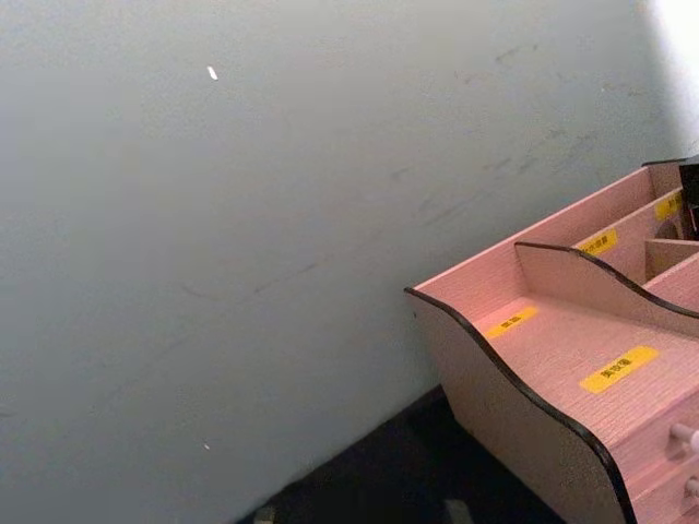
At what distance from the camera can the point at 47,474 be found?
35.0 centimetres

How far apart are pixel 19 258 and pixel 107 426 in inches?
6.05

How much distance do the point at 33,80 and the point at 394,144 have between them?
0.905 ft

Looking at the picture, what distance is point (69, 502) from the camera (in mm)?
361

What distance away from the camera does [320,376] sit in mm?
416

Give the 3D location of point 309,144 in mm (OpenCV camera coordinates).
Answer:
(-35, -94, 364)

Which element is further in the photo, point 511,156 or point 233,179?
point 511,156

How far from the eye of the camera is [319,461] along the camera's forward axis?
44.6 centimetres

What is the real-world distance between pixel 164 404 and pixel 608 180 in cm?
51.4

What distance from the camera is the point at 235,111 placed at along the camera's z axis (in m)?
0.339

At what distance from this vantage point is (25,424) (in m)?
0.336

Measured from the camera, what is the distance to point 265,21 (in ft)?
1.091

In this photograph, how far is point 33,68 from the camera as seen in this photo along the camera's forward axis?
291mm

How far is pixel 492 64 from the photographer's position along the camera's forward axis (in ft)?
1.324

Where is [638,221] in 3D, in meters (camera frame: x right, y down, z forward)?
(0.255, -0.031, 0.378)

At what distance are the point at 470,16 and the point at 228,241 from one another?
11.58 inches

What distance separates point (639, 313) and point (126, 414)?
42.2 cm

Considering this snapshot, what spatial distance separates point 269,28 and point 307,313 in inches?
9.45

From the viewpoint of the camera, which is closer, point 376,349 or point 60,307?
point 60,307

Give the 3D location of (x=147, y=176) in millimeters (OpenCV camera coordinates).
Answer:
(-156, -61, 328)

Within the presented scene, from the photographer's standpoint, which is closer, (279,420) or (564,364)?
(564,364)
